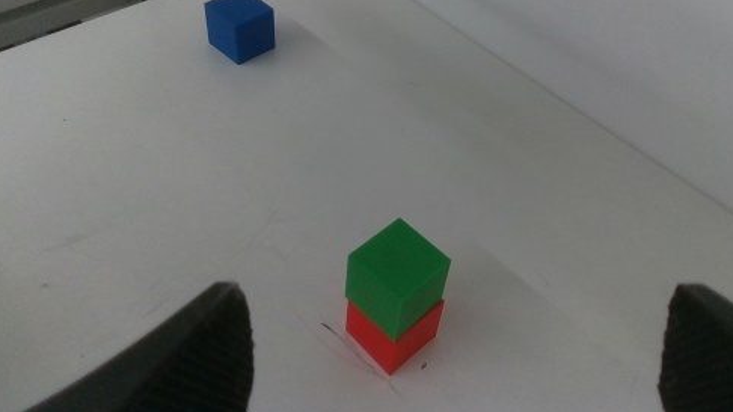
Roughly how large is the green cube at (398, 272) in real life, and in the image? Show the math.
Real size ≈ 6.7 cm
Endpoints: (361, 310), (429, 242)
Size in the image = √((429 − 361)² + (310 − 242)²) = 96 px
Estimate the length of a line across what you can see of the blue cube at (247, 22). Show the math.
Real size ≈ 7.8 cm
Endpoints: (208, 39), (274, 12)
Size in the image = √((274 − 208)² + (39 − 12)²) = 71 px
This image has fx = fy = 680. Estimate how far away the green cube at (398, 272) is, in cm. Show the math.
Distance from the camera = focal length × real size ÷ size in the image = 680 × 6.7 ÷ 96 = 47.5 cm
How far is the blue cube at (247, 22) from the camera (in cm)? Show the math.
Distance from the camera = focal length × real size ÷ size in the image = 680 × 7.8 ÷ 71 = 74.7 cm
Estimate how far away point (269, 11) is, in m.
0.718
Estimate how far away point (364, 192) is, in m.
0.630
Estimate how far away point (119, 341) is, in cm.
49.5
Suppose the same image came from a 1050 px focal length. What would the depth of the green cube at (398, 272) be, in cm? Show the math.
Distance from the camera = focal length × real size ÷ size in the image = 1050 × 6.7 ÷ 96 = 73.3 cm
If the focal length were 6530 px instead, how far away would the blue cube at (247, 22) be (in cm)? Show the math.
Distance from the camera = focal length × real size ÷ size in the image = 6530 × 7.8 ÷ 71 = 717.4 cm
